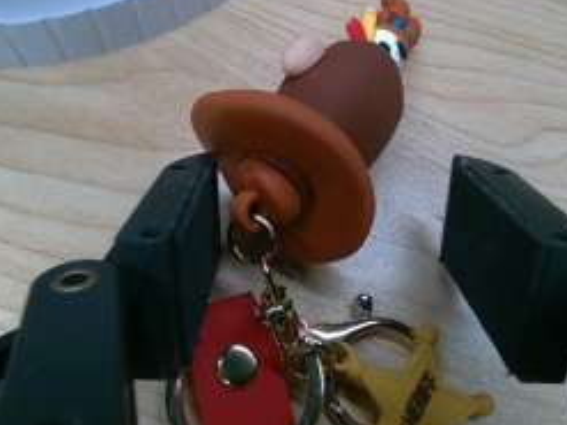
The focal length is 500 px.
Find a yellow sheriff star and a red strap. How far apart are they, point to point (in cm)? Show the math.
Yellow sheriff star: at (423, 407), depth: about 9.2 cm
Red strap: at (244, 412), depth: about 9.0 cm
Offset across the image: about 3.3 cm
Depth offset = 9.2 - 9.0 = 0.2 cm
Total distance = sqrt(offset across the image^2 + depth offset^2) = sqrt(3.3^2 + 0.2^2) = 3.3 cm
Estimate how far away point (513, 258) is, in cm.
7.2
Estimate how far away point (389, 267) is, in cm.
10.9
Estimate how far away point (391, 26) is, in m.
0.119
